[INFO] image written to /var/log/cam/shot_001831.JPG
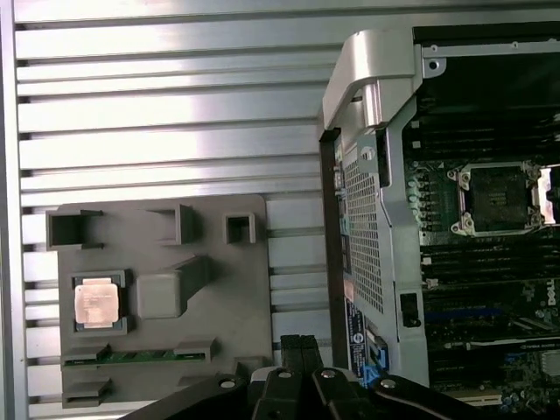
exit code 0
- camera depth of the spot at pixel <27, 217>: 0.367 meters
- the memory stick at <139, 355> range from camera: 0.347 meters
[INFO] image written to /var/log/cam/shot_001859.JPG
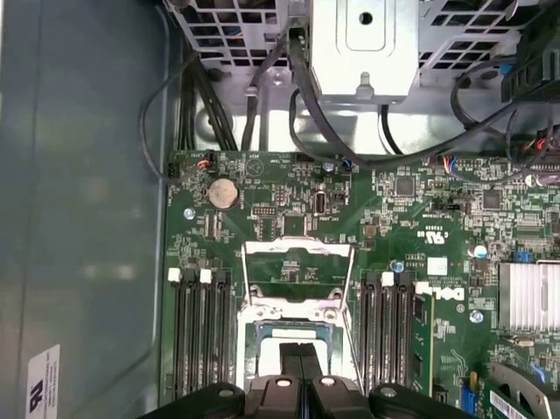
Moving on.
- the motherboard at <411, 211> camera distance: 0.233 meters
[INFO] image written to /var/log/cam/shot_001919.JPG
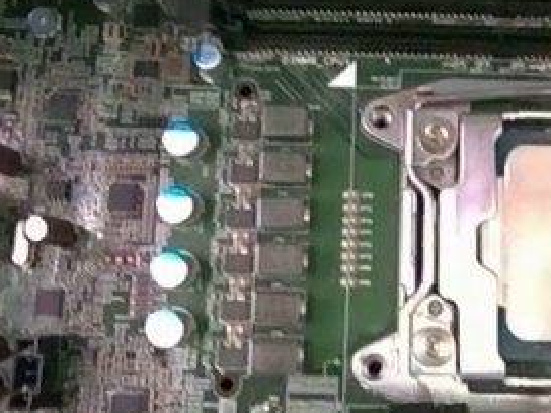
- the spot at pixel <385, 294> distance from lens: 0.180 meters
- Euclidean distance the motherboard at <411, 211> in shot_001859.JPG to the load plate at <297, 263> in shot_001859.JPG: 0.084 meters
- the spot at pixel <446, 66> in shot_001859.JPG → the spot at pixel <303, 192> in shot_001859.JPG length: 0.132 meters
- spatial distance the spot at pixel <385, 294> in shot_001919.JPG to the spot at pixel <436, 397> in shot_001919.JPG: 0.024 meters
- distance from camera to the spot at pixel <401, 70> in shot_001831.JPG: 0.205 meters
